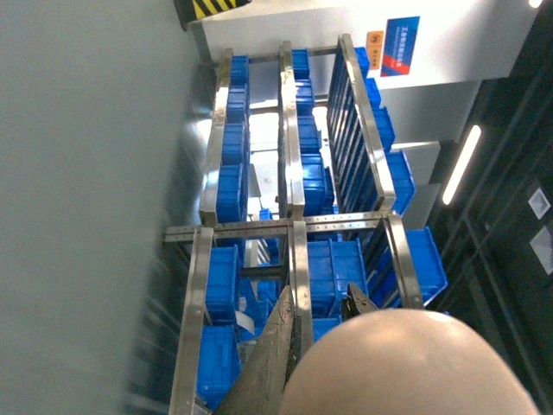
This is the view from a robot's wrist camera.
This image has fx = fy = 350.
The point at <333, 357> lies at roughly 0.07 m from the camera.
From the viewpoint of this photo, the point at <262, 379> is 0.07 m away.
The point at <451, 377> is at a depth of 0.07 m.
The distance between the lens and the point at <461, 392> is 0.06 m.
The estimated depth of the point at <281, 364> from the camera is 0.08 m.
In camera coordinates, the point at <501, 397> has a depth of 0.07 m.
